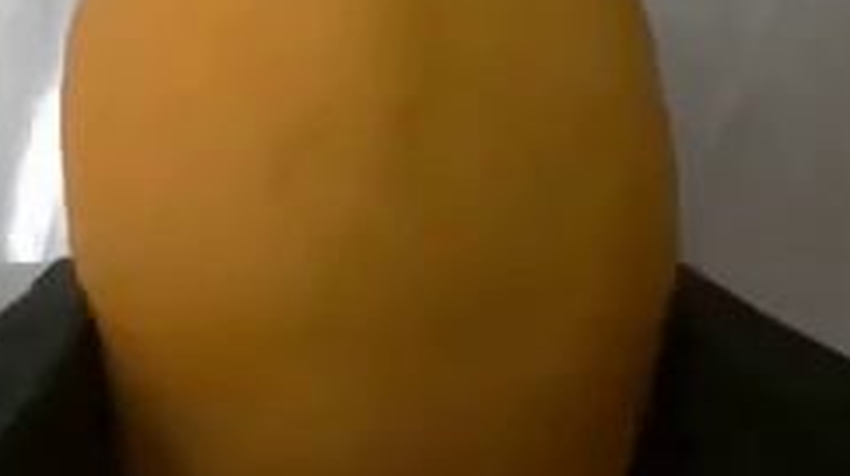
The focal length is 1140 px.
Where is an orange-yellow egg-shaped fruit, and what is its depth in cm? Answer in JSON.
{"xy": [362, 180], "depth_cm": 7.6}
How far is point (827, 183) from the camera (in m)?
0.143
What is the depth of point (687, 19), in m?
0.145
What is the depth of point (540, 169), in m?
0.080
